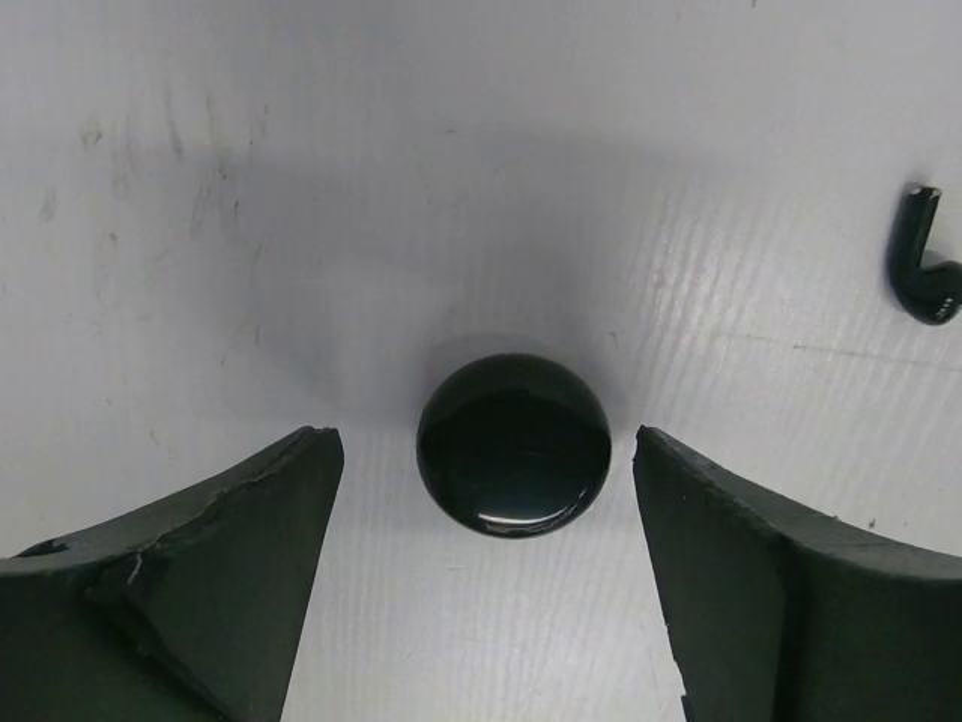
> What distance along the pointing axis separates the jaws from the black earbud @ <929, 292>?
Around 2.1 cm.
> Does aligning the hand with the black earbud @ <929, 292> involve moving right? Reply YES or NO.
YES.
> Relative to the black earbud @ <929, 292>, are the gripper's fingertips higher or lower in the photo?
Lower.
